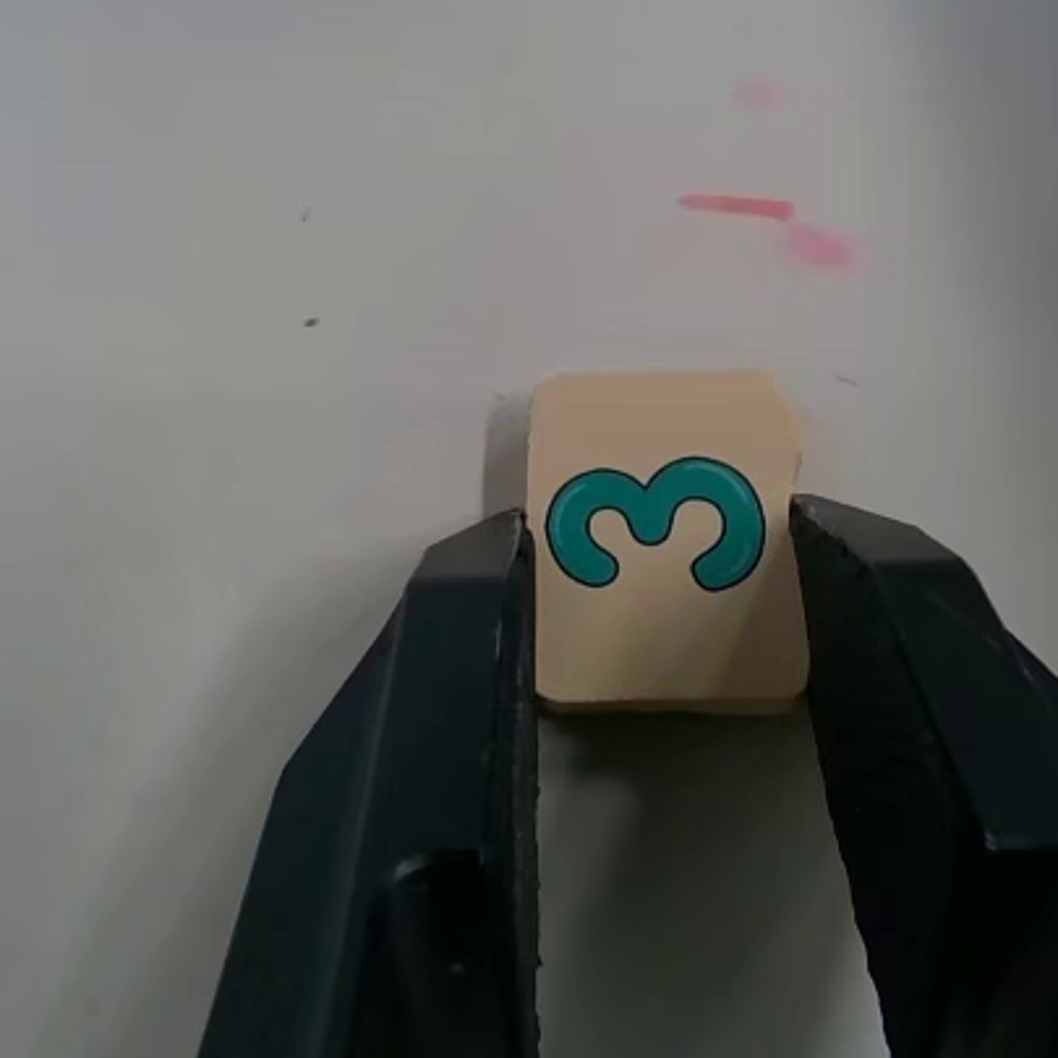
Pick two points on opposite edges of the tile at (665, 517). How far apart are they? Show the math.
Physical size: about 3.3 cm
Edge pixels: (662, 375), (670, 706)
Size in pixels = sqrt((670 - 662)^2 + (706 - 375)^2) = 331 px
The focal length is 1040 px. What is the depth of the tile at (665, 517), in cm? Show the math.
Depth = focal length * physical size / size in pixels = 1040 * 3.3 / 331 = 10.4 cm
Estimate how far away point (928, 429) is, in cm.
11.4
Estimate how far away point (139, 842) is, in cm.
9.0
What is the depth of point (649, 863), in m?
0.09
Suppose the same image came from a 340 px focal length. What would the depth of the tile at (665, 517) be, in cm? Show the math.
Depth = focal length * physical size / size in pixels = 340 * 3.3 / 331 = 3.4 cm
